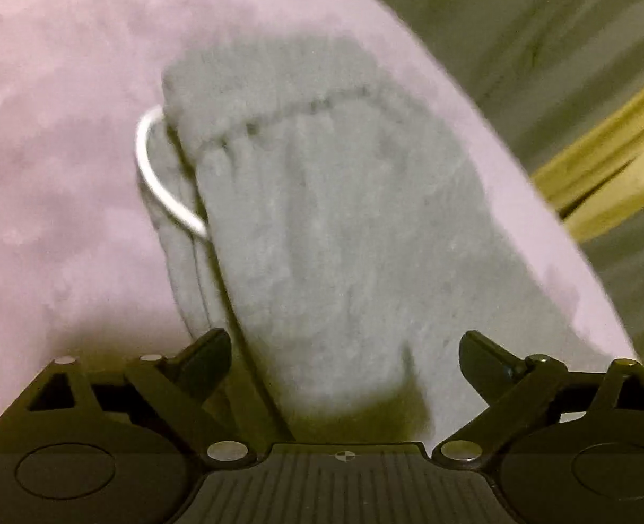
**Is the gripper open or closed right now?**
Open

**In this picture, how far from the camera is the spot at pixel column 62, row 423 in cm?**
The spot at pixel column 62, row 423 has a depth from the camera of 6.1 centimetres.

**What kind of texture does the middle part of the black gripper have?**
Ridged, with parallel grooves

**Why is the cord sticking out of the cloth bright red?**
The cord isn't red; it is white.

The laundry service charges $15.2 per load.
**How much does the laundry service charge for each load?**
It charges $15.2 per load.

